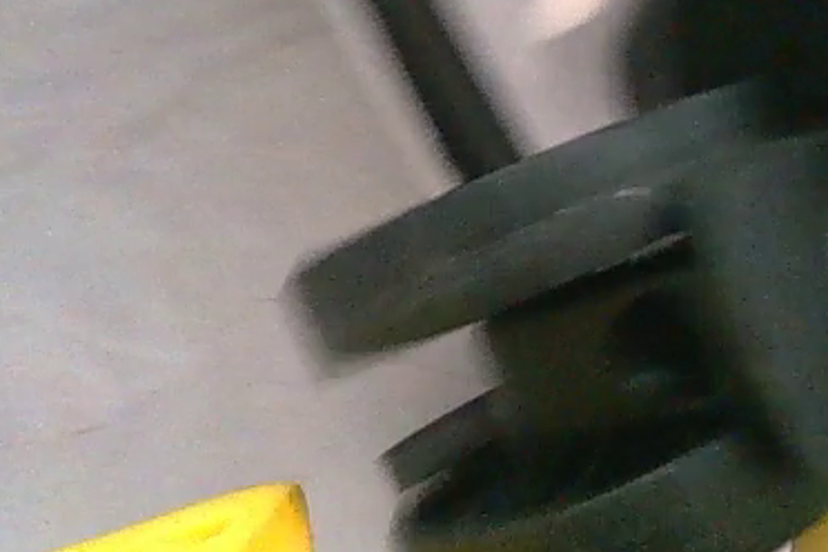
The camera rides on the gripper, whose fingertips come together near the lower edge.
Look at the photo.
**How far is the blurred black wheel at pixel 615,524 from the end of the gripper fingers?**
around 2.3 cm

